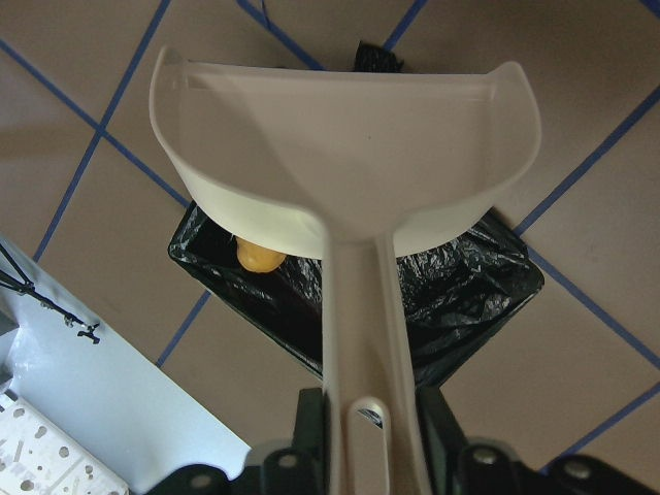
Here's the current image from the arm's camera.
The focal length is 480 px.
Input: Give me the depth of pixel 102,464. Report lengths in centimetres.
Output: That's 196.4 centimetres.
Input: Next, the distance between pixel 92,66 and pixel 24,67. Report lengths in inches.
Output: approx 4.2 inches
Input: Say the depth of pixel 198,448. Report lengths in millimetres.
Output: It's 1787 millimetres away.
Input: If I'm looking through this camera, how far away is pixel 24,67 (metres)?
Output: The camera is 0.625 metres from pixel 24,67.
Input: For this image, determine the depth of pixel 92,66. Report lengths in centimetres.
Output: Depth: 60.1 centimetres.
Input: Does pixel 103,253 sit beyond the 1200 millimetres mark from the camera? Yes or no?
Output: no
